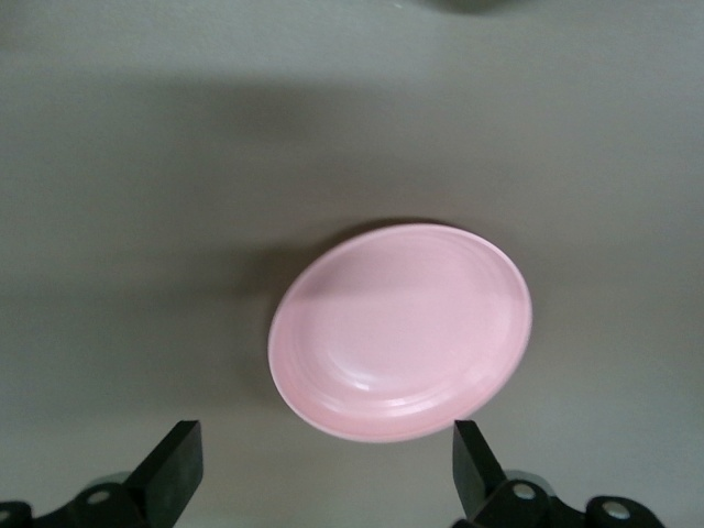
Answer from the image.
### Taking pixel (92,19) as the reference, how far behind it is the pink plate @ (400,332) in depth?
12.2 centimeters

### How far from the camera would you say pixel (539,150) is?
29.2 centimeters

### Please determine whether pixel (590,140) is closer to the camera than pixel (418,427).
Yes

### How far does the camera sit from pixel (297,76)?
24.7 centimeters

